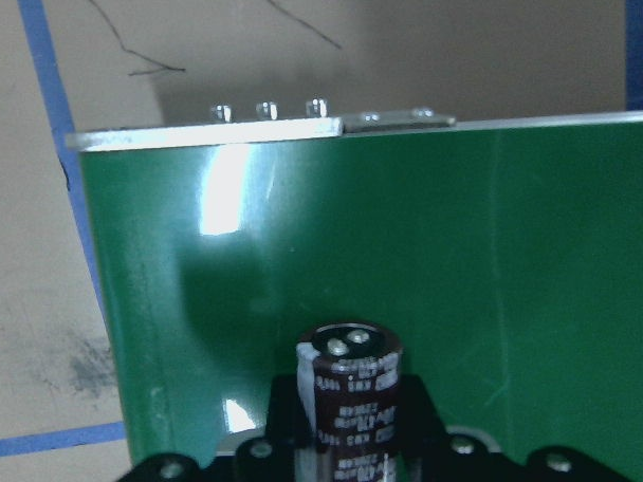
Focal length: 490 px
Distance between end-effector fingertips and the capacitor at [354, 394]?
A: 3.1 cm
B: 1.8 cm
A
